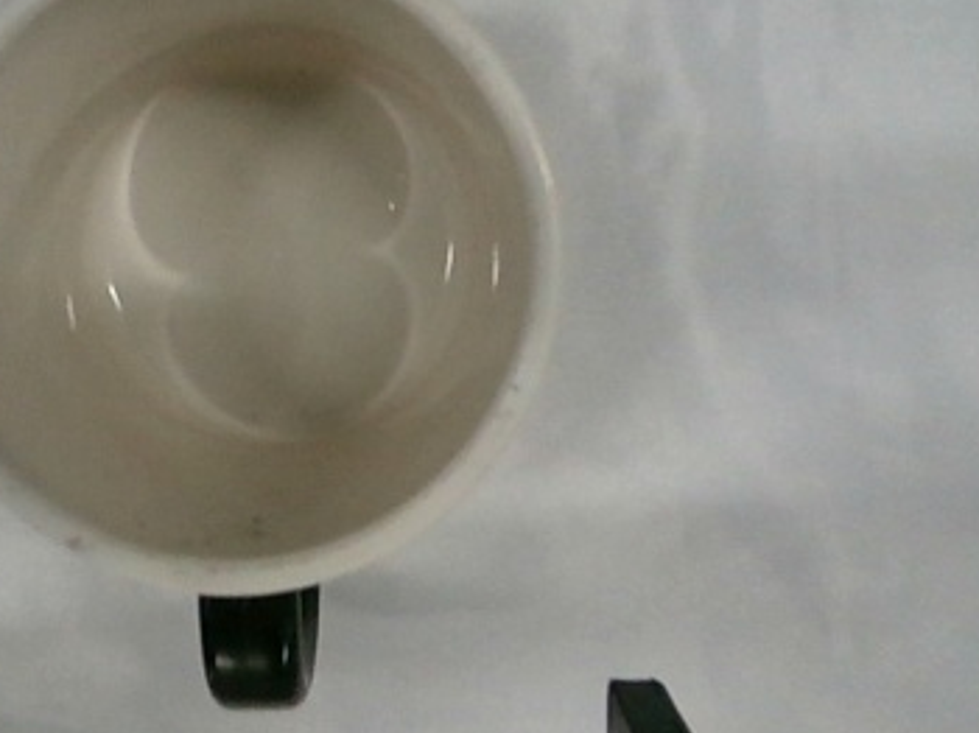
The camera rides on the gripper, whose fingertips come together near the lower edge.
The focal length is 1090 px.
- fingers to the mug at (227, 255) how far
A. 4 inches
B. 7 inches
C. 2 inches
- A
